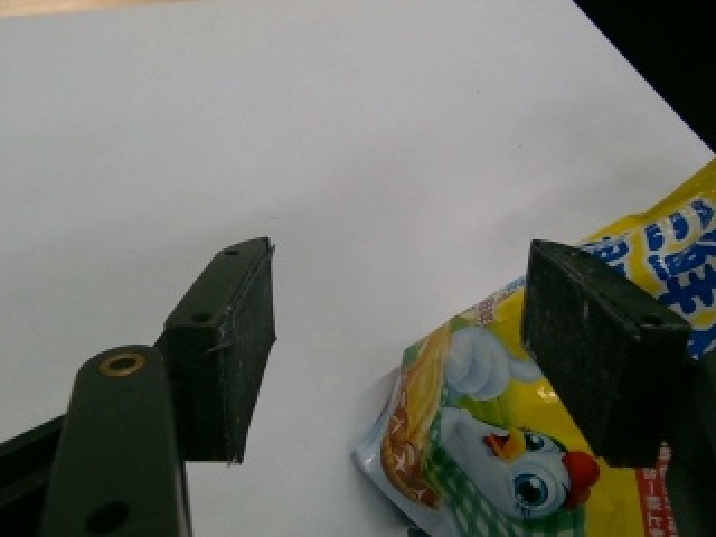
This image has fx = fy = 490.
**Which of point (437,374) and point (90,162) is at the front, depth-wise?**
Point (437,374)

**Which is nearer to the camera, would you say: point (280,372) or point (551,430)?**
Point (551,430)

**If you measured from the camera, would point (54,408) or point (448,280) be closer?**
Point (54,408)

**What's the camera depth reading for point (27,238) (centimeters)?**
20 cm

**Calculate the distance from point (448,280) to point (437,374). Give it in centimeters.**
11 cm

